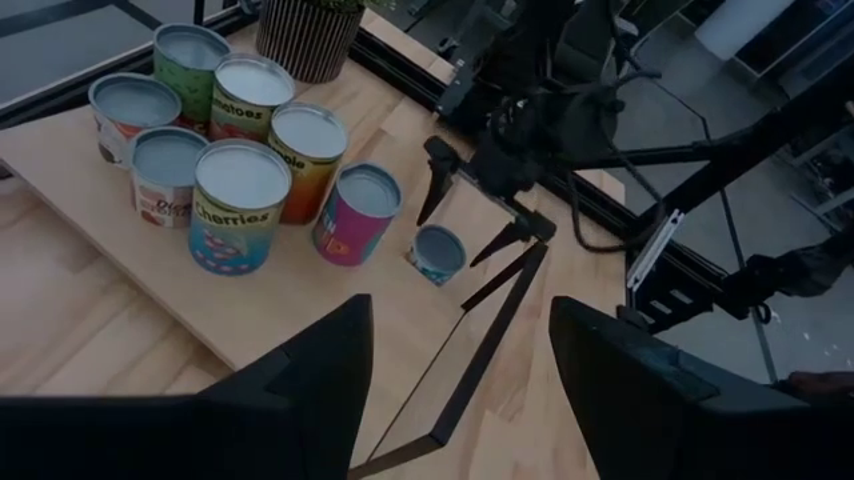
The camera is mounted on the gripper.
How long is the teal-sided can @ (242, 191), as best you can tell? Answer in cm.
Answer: 11.4cm
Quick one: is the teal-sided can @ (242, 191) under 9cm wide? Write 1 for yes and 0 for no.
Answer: 1
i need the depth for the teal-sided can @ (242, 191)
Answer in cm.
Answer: 30.9cm
